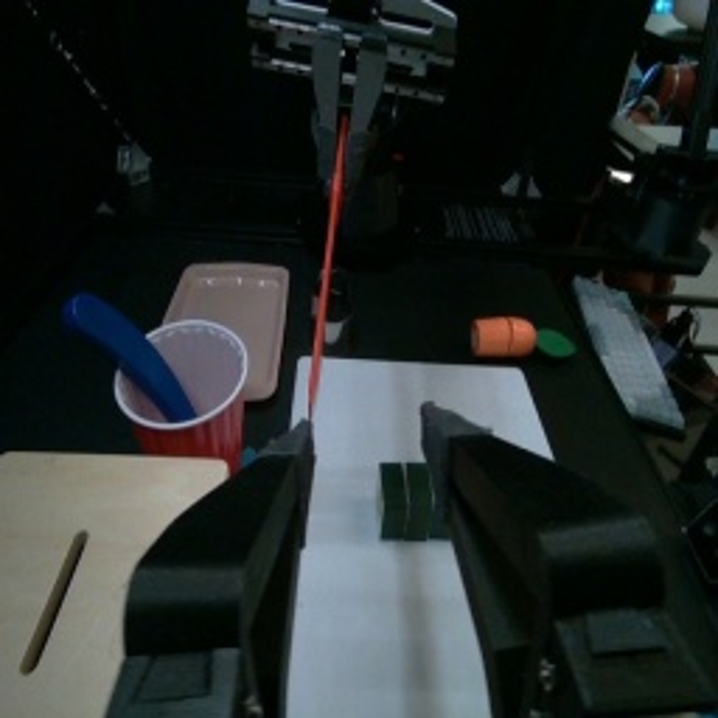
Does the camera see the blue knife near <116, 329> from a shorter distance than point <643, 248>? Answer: yes
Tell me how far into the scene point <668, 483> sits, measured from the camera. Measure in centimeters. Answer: 47.9 cm
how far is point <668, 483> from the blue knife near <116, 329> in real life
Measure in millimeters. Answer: 560 mm
